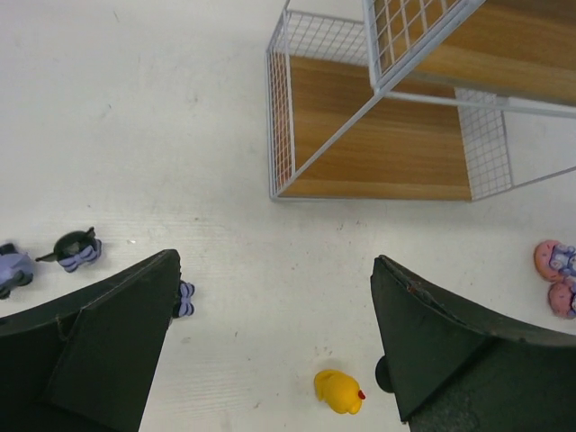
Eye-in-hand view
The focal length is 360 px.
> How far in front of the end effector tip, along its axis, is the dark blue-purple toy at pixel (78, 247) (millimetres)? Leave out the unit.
97
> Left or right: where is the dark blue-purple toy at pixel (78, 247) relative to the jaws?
left
